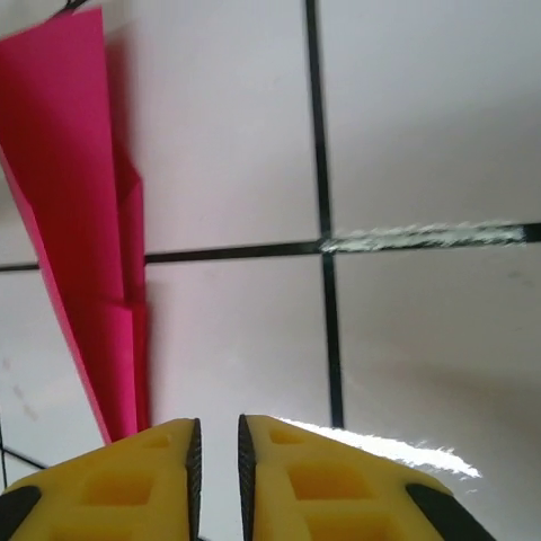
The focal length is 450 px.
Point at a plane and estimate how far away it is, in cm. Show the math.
Pixel: (64, 203)
Edge pixels: (27, 28), (148, 368)
Span in pixels = sqrt((148 - 27)**2 + (368 - 28)**2) = 361 px
True span ~ 13.1 cm
Distance from the camera = focal length * true span / span in pixels = 450 * 13.1 / 361 = 16.3 cm
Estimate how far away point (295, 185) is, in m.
0.120
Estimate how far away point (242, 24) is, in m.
0.125
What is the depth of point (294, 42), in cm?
11.6
